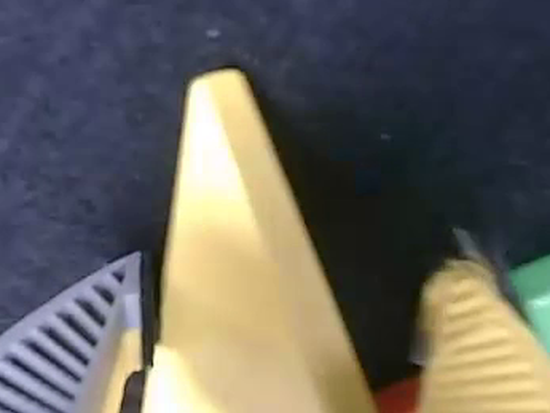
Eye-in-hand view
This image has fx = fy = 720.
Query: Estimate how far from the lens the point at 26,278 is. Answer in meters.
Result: 0.099
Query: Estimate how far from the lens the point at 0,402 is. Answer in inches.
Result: 3.5
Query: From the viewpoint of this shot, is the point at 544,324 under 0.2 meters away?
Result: yep
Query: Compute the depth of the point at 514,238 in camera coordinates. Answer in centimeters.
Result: 10.7
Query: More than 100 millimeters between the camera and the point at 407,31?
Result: nope
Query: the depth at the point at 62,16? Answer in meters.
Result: 0.077
